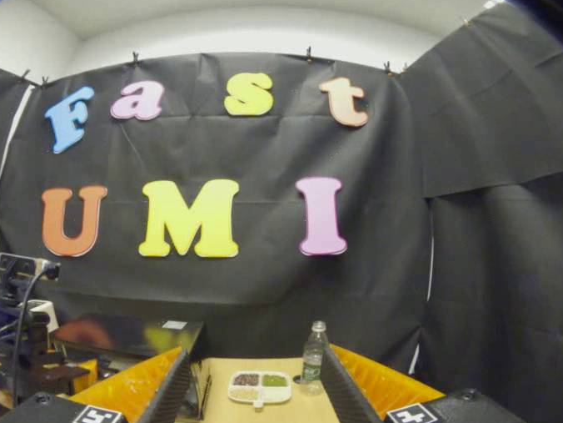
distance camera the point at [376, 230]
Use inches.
The point at [376, 230] sits about 38 inches away.
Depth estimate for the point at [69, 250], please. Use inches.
31 inches, roughly.
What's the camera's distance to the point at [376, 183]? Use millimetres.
991 millimetres from the camera.
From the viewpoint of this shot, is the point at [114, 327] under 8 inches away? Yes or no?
no
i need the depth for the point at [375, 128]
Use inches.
40 inches from the camera.
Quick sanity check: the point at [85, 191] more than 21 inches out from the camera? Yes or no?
yes
